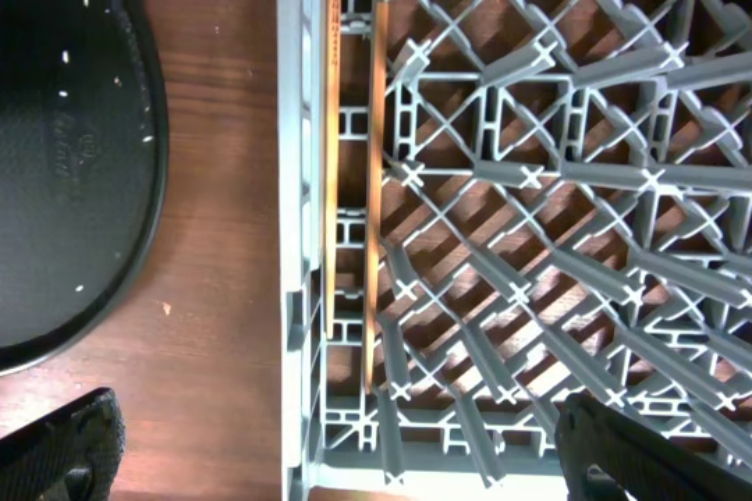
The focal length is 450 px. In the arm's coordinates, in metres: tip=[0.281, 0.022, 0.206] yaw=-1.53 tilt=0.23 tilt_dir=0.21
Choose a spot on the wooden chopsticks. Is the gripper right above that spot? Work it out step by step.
Wooden chopsticks: at (375, 251)
Where the gripper would land: (346, 242)
Error right in the image ≈ 0.019 m
Error up in the image ≈ -0.006 m
Image right, in the arm's axes = (cos(yaw), sin(yaw)) = (cos(-1.53), sin(-1.53)) = (0.041, -0.999)
Image up, in the arm's axes = (-sin(yaw), cos(yaw)) = (0.999, 0.041)
Move = error right × image right + error up × image up = 0.019 × (0.041, -0.999) + (-0.006) × (0.999, 0.041) = (-0.005, -0.019) m
Goal = tip + move = (0.281, 0.022) + (-0.005, -0.019) = (0.276, 0.003) m
Distance to move = √((-0.005)² + (-0.019)²) = 0.01965 m
Lined up (within 0.02 m)? 0.01965 < 0.02, so yes
